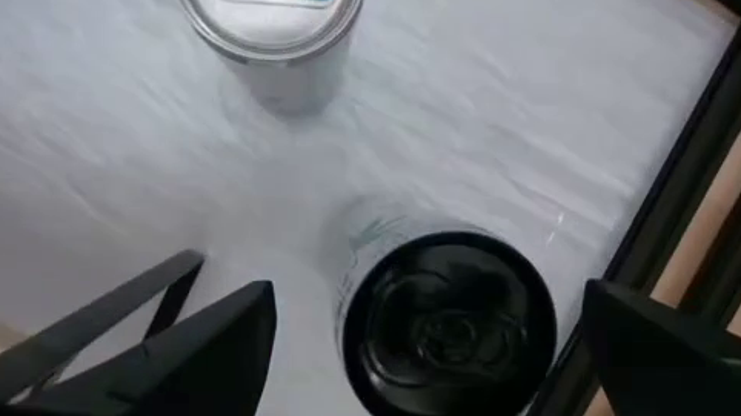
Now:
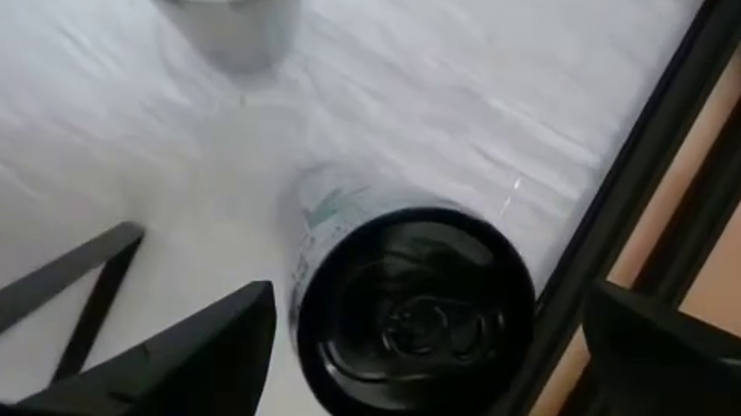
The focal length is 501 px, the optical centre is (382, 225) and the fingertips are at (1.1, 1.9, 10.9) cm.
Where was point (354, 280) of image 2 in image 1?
[392, 295]
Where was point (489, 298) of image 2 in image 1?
[513, 314]
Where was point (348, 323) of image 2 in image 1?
[386, 334]
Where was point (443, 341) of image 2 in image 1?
[471, 351]
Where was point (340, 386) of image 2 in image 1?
[380, 392]
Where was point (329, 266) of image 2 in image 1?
[370, 282]
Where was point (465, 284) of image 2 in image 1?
[490, 301]
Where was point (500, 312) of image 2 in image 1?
[523, 326]
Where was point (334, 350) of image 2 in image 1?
[375, 359]
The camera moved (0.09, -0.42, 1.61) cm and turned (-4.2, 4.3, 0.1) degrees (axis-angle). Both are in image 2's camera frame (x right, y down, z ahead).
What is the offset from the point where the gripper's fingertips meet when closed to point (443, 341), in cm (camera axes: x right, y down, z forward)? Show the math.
Match in image 1: (471, 351)
Lens distortion: small
Corrected for the turn = (471, 351) rotated by (4.2, -4.3, -0.1) degrees = (432, 311)
Disparity in y = 311 − 341 = -30 px
Pixels from centre = 311 − 225 = 86 px
Depth = (focal length × move down − pixels from centre × move ahead) / disparity = (501 × (-0.42) − 86 × 1.61) / (-30) = (-210.42 − 138.46) / (-30) = -348.88 / (-30) = 11.6 cm
Right of the camera = (x − centre x) × depth / focal length = (443 − 382) × 11.6 / 501 = 1.4 cm
Down from the camera = (y − centre y) × depth / focal length = (341 − 225) × 11.6 / 501 = 2.7 cm
Offset = (right, down, depth) − fingertips = (1.4, 2.7, 11.6) − (1.1, 1.9, 10.9) = (0.3, 0.8, 0.7) cm
Would the fingertips close on that exact spot? maybe
